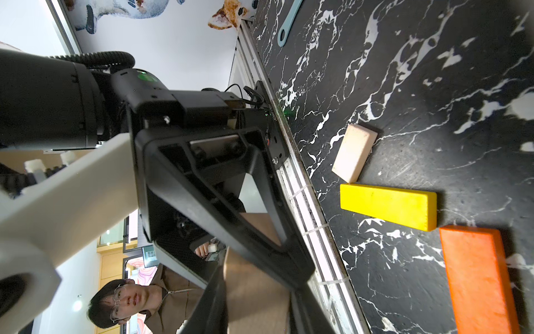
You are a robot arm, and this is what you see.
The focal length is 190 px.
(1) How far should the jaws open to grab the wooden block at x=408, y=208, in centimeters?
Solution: 3.1 centimeters
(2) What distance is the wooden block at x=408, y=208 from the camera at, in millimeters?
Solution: 167 millimeters
